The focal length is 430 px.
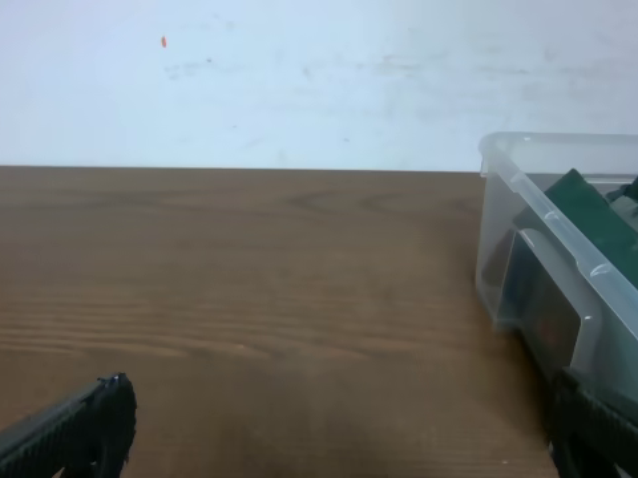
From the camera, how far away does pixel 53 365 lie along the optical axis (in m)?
0.31

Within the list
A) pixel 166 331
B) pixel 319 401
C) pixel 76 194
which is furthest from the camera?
pixel 76 194

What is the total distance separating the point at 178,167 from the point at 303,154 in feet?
0.58

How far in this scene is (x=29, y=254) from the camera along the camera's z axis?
0.43 metres

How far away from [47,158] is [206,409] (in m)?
0.50

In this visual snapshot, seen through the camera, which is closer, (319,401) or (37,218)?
(319,401)

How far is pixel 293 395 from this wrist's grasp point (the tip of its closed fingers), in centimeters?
21.1

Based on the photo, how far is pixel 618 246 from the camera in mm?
220

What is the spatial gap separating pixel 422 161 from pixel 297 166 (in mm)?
174

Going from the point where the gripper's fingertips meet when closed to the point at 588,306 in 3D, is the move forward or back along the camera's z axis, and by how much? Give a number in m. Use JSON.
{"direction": "forward", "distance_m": 0.120}

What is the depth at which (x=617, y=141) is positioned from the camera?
0.31 m

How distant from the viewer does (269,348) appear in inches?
12.93

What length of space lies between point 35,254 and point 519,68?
0.58 meters

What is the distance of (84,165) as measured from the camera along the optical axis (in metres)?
0.62

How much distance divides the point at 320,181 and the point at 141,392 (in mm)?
362

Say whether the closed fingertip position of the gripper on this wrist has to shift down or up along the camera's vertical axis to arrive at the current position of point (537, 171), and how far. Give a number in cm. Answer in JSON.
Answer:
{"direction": "up", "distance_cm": 8.3}

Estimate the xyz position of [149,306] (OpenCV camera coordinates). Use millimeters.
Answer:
(-143, 57, 367)

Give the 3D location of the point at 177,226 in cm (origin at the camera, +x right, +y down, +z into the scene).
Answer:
(-15.5, -1.4, 47.9)

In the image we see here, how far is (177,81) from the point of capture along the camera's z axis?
0.55 m

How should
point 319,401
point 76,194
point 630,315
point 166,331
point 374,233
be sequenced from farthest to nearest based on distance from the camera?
point 76,194 > point 374,233 > point 166,331 > point 319,401 > point 630,315

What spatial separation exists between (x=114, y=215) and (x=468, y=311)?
1.294 feet

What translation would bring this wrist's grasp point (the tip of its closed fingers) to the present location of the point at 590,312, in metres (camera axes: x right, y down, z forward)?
(0.136, 0.004, 0.118)

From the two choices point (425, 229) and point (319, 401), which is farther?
point (425, 229)

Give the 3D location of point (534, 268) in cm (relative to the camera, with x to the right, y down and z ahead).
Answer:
(14.2, 2.0, 27.8)

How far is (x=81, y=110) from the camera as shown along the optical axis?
1.886ft

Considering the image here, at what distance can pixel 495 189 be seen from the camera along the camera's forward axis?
1.045 feet

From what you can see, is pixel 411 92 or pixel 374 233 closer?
pixel 374 233
